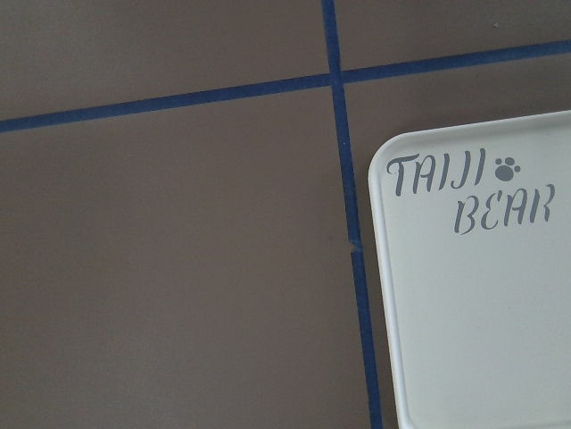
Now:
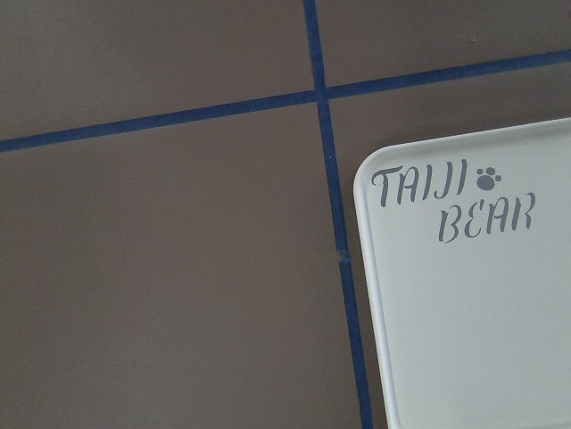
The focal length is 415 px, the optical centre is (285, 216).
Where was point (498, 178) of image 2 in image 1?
[517, 168]
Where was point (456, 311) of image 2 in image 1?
[470, 305]
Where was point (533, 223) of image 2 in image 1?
[551, 216]
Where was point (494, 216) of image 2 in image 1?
[512, 208]
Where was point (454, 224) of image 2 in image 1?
[471, 215]
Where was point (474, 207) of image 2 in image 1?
[491, 198]
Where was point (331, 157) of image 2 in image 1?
[345, 144]
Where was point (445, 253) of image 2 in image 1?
[461, 245]
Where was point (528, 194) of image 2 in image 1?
[548, 186]
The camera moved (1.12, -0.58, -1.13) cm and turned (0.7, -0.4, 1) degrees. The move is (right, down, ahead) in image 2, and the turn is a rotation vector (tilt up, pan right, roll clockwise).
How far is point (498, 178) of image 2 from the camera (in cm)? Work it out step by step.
In image 1: (517, 168)
Lens distortion: small
Without the rotation = (517, 168) rotated by (-0.7, 0.4, -1) degrees = (520, 169)
Shift in x = 520 - 498 = 22 px
Pixels from centre = 520 - 285 = 235 px
Depth = (focal length * move right - pixels from centre * move ahead) / shift = (415 * 1.12 - 235 * (-1.13)) / 22 = (464.8 - (-265.55)) / 22 = 730.35 / 22 = 33.2 cm
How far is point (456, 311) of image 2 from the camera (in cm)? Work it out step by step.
In image 1: (470, 305)
Lens distortion: small
Without the rotation = (470, 305) rotated by (-0.7, 0.4, -1) degrees = (476, 307)
Shift in x = 476 - 456 = 20 px
Pixels from centre = 476 - 285 = 191 px
Depth = (focal length * move right - pixels from centre * move ahead) / shift = (415 * 1.12 - 191 * (-1.13)) / 20 = (464.8 - (-215.83)) / 20 = 680.63 / 20 = 34.0 cm
